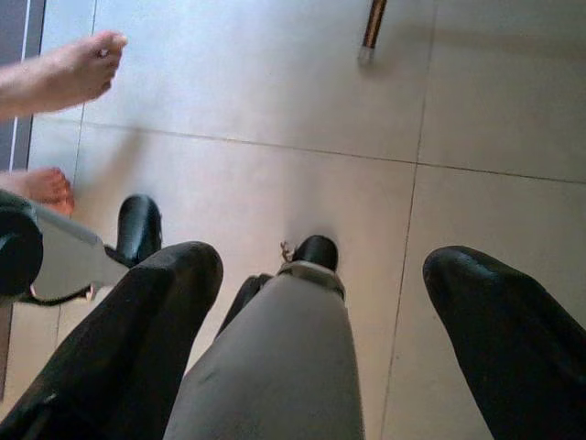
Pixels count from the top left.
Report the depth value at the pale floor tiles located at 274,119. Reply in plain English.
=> The distance between the lens and the pale floor tiles located at 274,119 is 60.7 cm.
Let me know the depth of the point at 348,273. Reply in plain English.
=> The z-distance from the camera to the point at 348,273 is 61.4 cm.
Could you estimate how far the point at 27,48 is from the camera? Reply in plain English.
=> The depth of the point at 27,48 is 63.6 cm.
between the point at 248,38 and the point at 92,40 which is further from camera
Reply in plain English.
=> Between the point at 248,38 and the point at 92,40, the one lying at greater depth is the point at 248,38.
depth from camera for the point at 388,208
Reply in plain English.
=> The distance between the camera and the point at 388,208 comes out to 60.5 cm.
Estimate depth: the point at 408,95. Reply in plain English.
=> The distance between the lens and the point at 408,95 is 59.3 cm.
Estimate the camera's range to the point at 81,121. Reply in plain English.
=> The distance between the lens and the point at 81,121 is 63.1 cm.
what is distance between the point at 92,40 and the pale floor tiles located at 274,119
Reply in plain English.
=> The distance of the point at 92,40 from the pale floor tiles located at 274,119 is about 27.8 cm.
